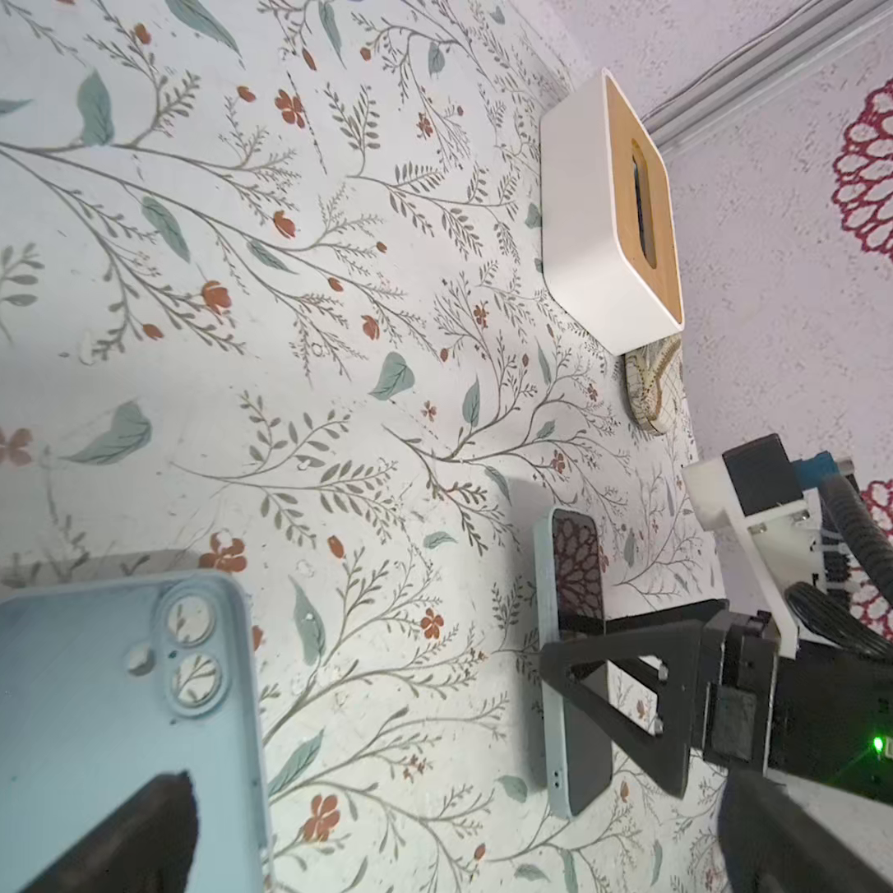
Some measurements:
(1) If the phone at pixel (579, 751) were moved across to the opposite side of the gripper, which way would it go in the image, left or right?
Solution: left
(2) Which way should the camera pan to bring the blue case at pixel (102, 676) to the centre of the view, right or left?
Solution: left
